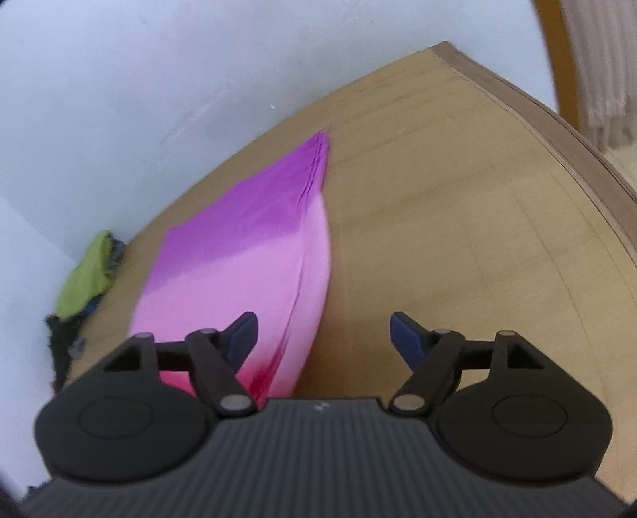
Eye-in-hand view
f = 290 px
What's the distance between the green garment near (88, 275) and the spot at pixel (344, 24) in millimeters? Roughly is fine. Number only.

1075

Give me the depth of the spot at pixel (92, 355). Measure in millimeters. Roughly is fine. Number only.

617

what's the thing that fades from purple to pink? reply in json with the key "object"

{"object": "folded cloth"}

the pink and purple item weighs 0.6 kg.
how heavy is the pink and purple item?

it weighs 0.6 kg.

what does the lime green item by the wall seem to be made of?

soft fabric

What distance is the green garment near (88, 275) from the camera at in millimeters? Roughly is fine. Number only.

828

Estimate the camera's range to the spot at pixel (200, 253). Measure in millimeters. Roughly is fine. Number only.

469

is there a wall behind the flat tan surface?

yes, there's a pale wall behind it.

